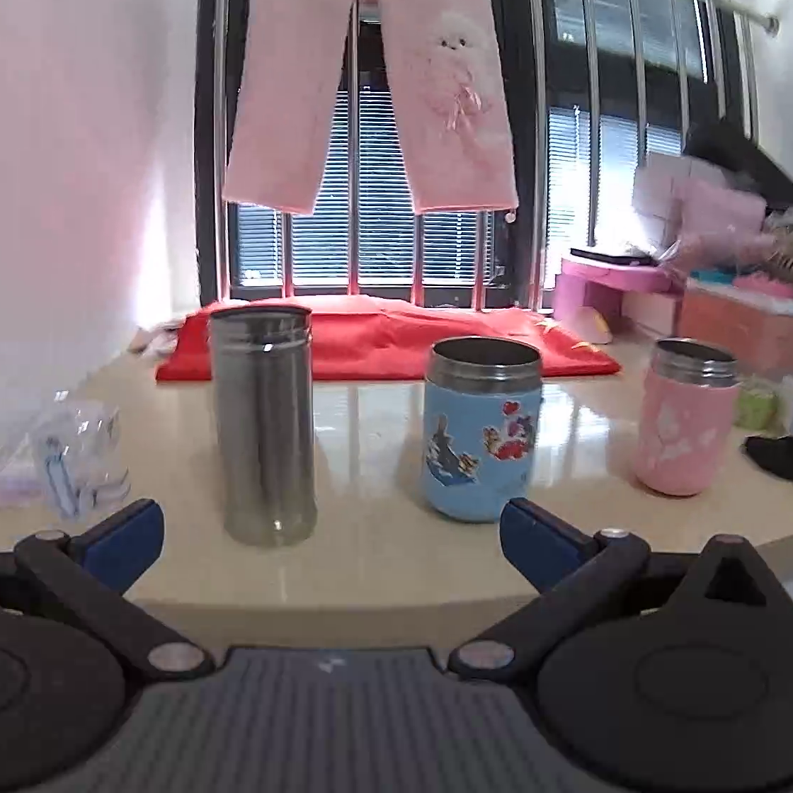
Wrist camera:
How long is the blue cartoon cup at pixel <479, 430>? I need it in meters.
Approximately 0.133 m
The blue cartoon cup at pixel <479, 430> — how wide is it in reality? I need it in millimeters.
Approximately 78 mm
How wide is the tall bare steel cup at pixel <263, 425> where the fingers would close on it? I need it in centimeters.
Approximately 6.1 cm
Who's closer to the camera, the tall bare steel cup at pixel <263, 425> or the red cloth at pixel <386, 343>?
The tall bare steel cup
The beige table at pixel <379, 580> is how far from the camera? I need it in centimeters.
Approximately 30.2 cm
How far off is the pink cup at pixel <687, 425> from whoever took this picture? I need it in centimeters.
Approximately 34.0 cm
